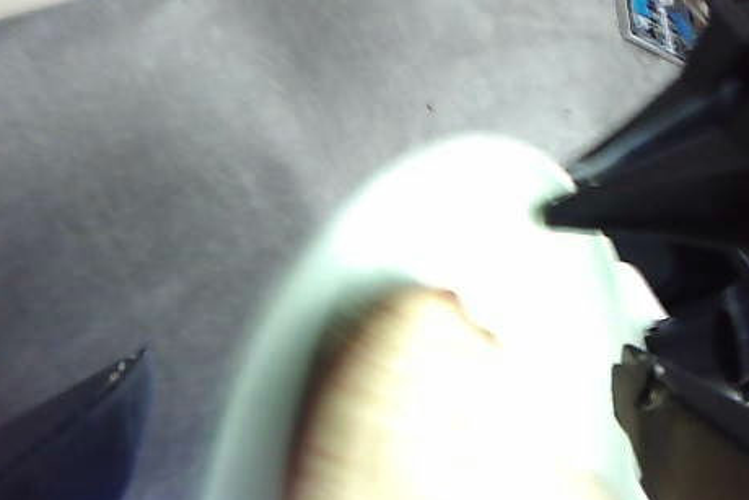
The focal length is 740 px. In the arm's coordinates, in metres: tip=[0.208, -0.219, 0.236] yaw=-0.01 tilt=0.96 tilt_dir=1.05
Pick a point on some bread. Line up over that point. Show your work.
Bread: at (438, 481)
Spot straight below the gripper: (68, 489)
Offset right in the image ≈ 0.027 m
Offset up in the image ≈ -0.016 m
Image right, in the arm's axes = (cos(yaw), sin(yaw)) = (cos(-0.01), sin(-0.01)) = (1.000, -0.010)
Image up, in the arm's axes = (-sin(yaw), cos(yaw)) = (0.010, 1.000)
Move = offset right × image right + offset up × image up = 0.027 × (1.000, -0.010) + (-0.016) × (0.010, 1.000) = (0.027, -0.016) m
Target = tip + move = (0.208, -0.219) + (0.027, -0.016) = (0.235, -0.235) m
Length of the move = √(0.027² + (-0.016)²) = 0.031 m
Lined up to begin with (within 0.02 m)? 0.031 ≥ 0.02, so no
